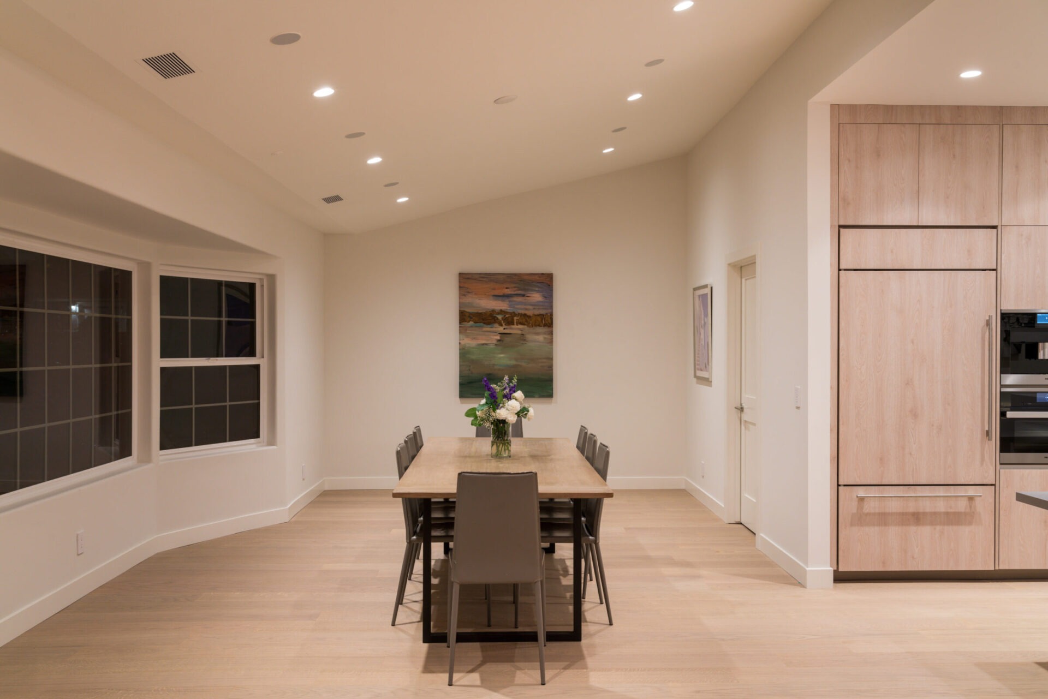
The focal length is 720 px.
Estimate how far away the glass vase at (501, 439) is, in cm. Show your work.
Edges: (501, 420), (501, 457)
Physical size: about 23.3 cm
Apparent size = 457 - 420 = 37 px
Distance from the camera = focal length * physical size / apparent size = 720 * 23.3 / 37 = 453.4 cm
